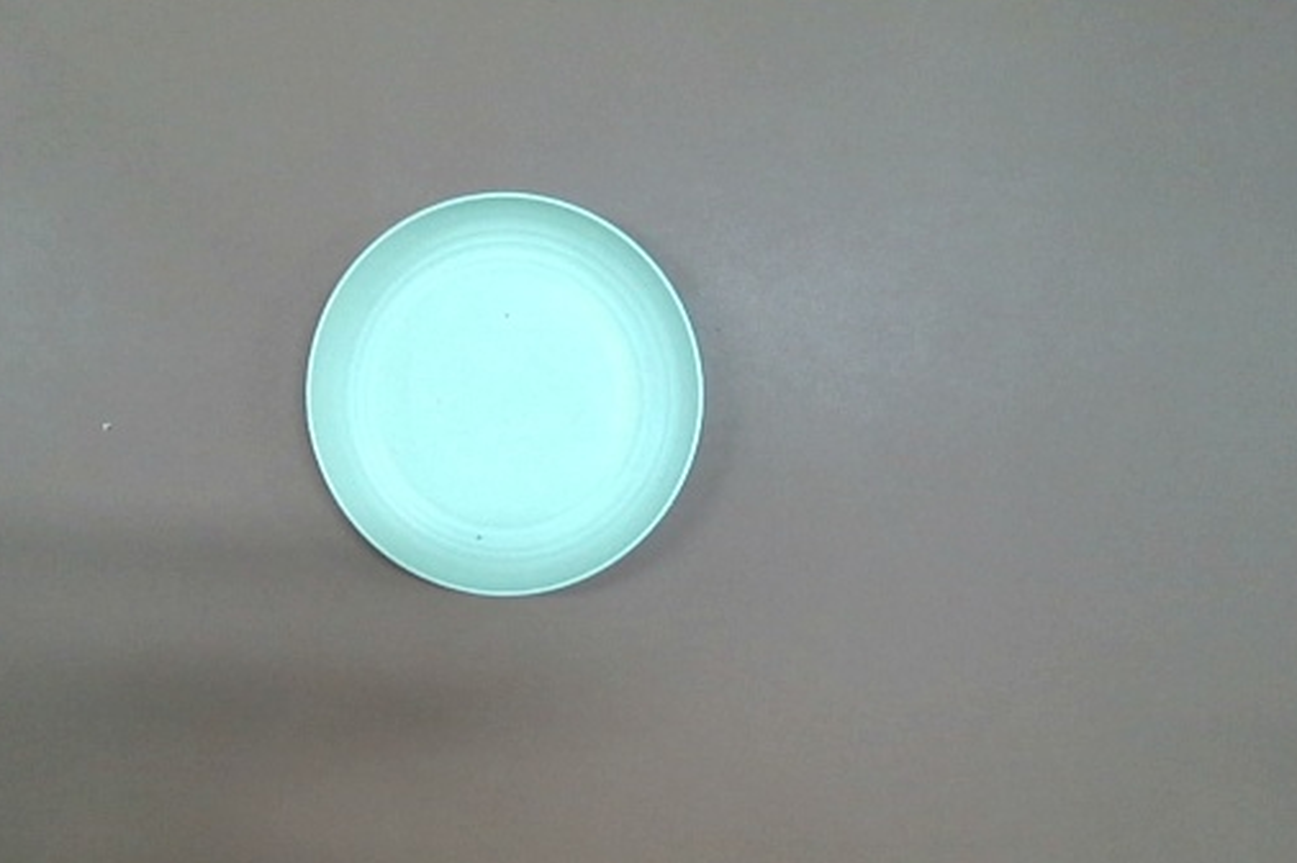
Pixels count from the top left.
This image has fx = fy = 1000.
In reality, the green plate seen at column 507, row 394 is two hundred twenty-five millimetres wide.
